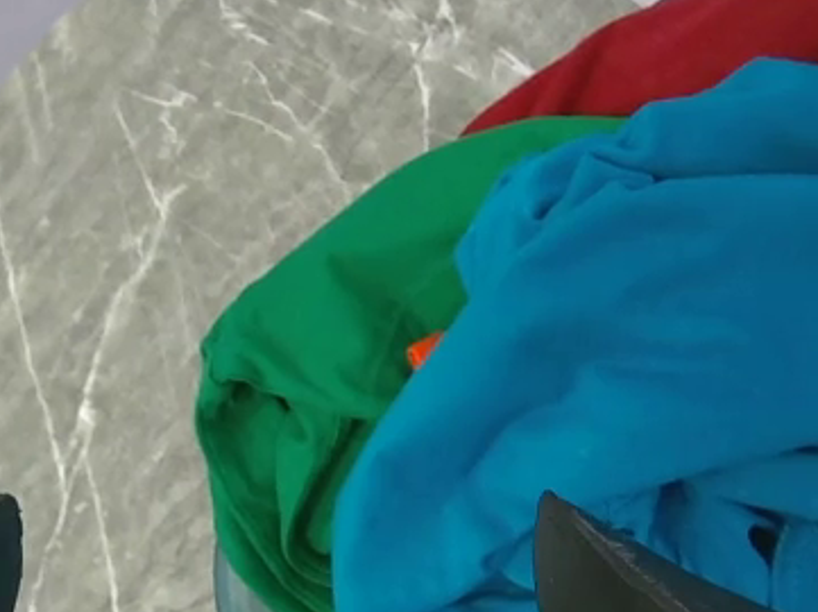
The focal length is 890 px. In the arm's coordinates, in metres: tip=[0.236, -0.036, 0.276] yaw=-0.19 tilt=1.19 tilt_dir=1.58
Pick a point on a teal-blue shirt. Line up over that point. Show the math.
Teal-blue shirt: pixel (739, 304)
Spot straight below the gripper: (513, 585)
Offset right in the image ≈ 0.076 m
Offset up in the image ≈ 0.065 m
Image right, in the arm's axes = (cos(yaw), sin(yaw)) = (cos(-0.19), sin(-0.19)) = (0.982, -0.189)
Image up, in the arm's axes = (-sin(yaw), cos(yaw)) = (0.189, 0.982)
Move = offset right × image right + offset up × image up = 0.076 × (0.982, -0.189) + 0.065 × (0.189, 0.982) = (0.087, 0.049) m
Goal = tip + move = (0.236, -0.036) + (0.087, 0.049) = (0.323, 0.013) m
Length of the move = √(0.087² + 0.049²) = 0.100 m
Lined up before moving (within 0.02 m)? 0.100 ≥ 0.02, so no
